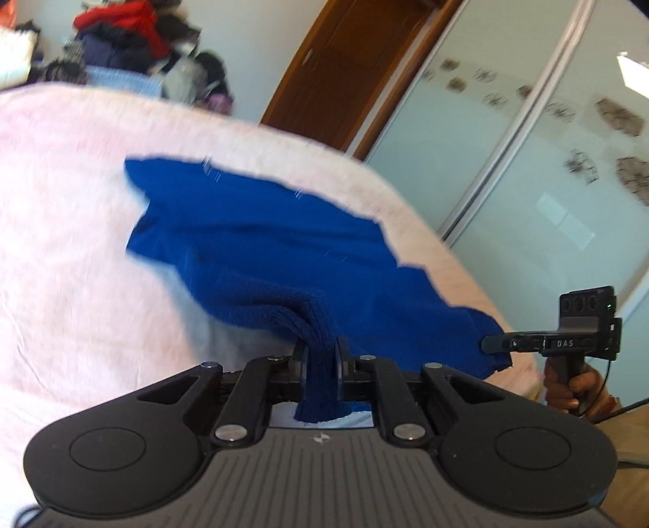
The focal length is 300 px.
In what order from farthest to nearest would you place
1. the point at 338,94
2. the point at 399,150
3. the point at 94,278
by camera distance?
the point at 338,94 → the point at 399,150 → the point at 94,278

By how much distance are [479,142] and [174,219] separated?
1214mm

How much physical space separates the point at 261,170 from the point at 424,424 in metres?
0.590

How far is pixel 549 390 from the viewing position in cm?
27.7

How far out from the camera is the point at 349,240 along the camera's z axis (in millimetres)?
499

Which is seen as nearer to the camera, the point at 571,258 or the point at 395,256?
the point at 395,256

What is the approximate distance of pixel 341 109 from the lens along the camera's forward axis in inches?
101.15

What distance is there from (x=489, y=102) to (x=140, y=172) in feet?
4.322

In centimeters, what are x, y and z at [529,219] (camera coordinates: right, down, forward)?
(73.3, -17.5, 86.8)

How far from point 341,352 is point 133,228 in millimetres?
286

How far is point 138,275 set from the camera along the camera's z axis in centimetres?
24.5

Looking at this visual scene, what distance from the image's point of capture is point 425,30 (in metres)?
2.051

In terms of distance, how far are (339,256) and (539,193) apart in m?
0.875

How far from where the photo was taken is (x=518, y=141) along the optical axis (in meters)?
0.889

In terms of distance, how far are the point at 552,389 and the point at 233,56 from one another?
2.689m

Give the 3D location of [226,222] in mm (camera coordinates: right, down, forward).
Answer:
(-115, -57, 357)

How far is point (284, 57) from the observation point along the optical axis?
6.874ft

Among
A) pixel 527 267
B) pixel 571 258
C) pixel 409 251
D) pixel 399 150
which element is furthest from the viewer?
pixel 399 150

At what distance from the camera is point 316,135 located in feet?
8.816

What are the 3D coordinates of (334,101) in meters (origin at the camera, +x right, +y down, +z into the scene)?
(0.127, -1.546, 2.491)

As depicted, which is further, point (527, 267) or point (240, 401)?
point (527, 267)

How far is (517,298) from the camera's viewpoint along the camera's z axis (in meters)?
0.888

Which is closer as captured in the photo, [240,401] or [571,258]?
[240,401]
